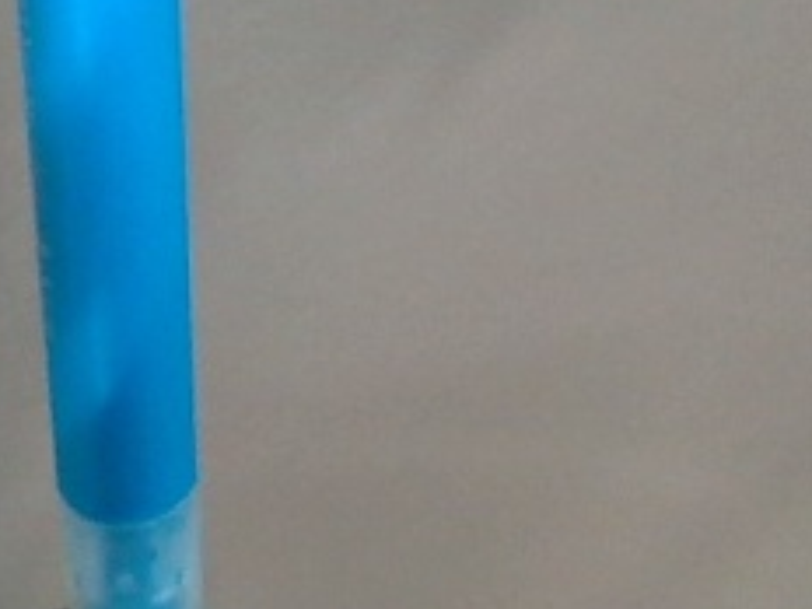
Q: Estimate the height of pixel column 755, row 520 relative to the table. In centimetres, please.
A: 0.0 cm
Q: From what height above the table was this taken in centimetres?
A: 25.2 cm
